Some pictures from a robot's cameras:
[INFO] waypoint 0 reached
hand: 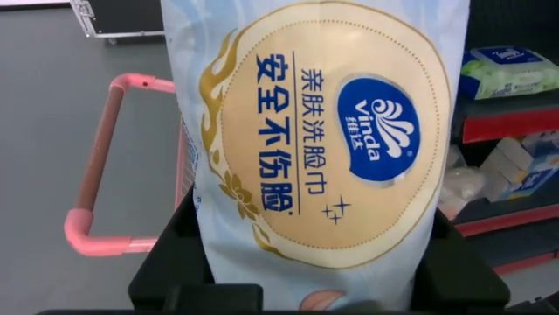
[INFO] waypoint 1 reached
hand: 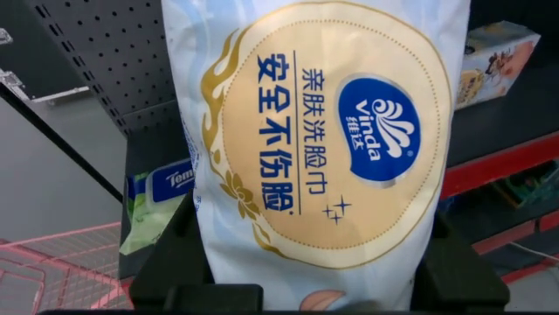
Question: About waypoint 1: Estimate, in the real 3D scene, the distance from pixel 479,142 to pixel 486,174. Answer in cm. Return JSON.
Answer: {"result_cm": 4.6}

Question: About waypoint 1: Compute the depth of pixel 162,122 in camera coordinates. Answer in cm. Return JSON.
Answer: {"result_cm": 54.2}

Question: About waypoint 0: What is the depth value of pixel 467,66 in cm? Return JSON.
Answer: {"result_cm": 45.3}

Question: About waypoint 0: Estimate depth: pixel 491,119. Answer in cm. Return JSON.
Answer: {"result_cm": 44.3}

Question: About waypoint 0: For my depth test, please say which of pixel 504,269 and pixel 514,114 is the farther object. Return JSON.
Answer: {"result": "pixel 504,269"}

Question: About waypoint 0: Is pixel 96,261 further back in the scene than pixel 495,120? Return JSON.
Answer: {"result": true}

